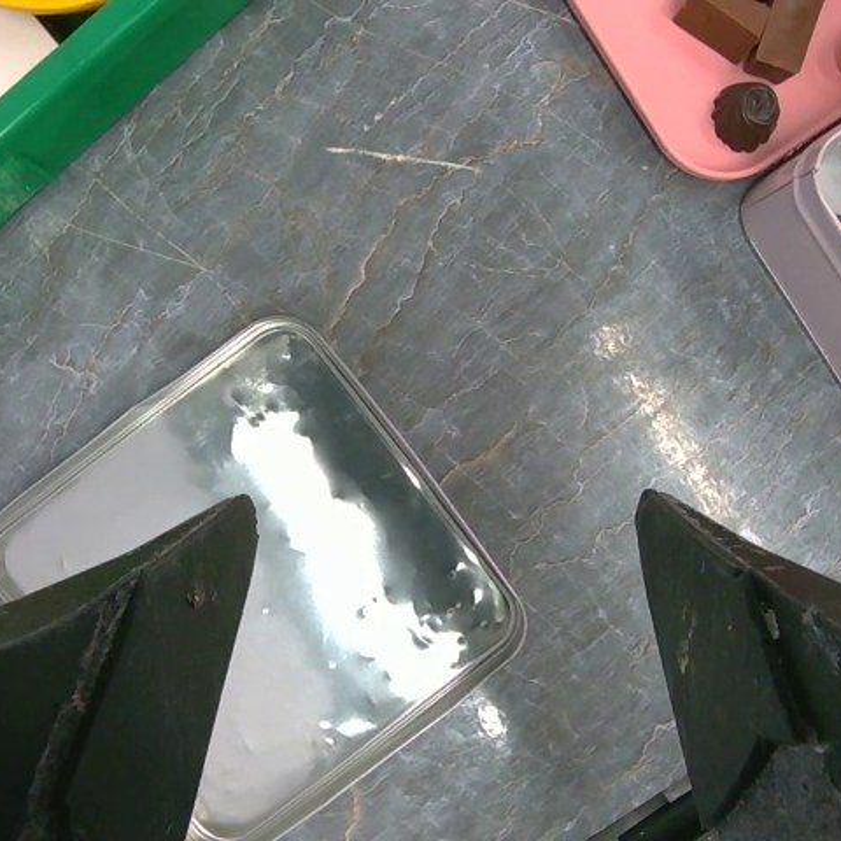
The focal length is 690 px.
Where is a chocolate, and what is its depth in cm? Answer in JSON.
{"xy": [745, 109], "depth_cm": 29.3}
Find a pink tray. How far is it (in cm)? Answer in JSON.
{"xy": [666, 70], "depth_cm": 30.5}
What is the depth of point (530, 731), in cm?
31.6
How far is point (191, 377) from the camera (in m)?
0.300
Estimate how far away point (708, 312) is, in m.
0.314
